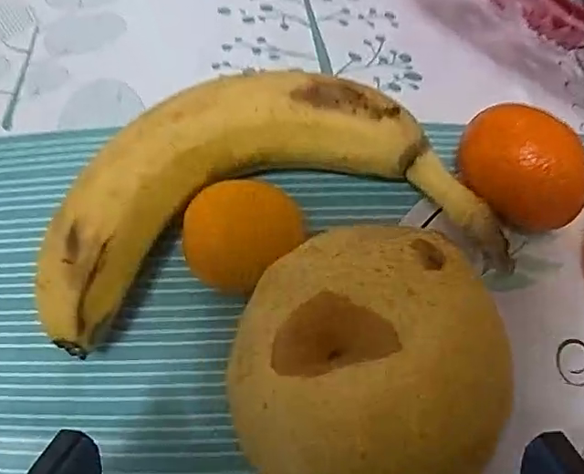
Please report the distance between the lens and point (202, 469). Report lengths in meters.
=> Looks like 0.144 meters.
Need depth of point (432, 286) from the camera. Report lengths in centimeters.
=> Roughly 11.1 centimeters.
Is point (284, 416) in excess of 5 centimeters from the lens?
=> Yes.
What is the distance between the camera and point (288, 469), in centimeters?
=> Looks like 10.5 centimeters.
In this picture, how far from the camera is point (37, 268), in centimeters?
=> Approximately 14.7 centimeters.
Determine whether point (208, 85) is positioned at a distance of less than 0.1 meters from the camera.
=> No.
